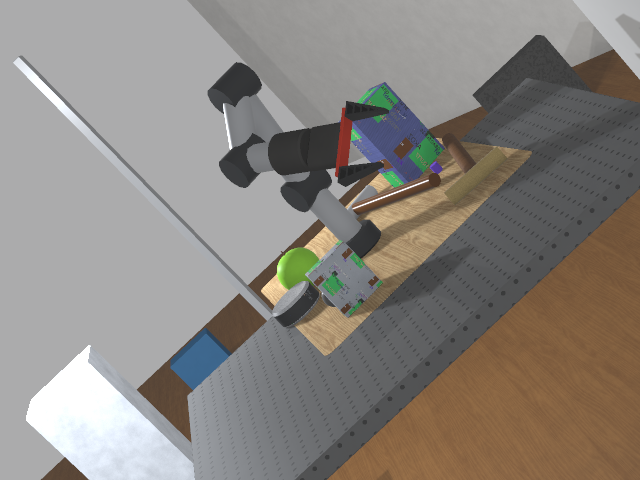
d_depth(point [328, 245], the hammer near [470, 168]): 0.40 m
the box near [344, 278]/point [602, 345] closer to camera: the box near [344, 278]
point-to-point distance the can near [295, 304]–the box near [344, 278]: 0.20 m
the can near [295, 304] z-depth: 2.23 m
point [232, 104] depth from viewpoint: 2.13 m
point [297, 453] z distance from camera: 1.75 m
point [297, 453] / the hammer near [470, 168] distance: 0.59 m
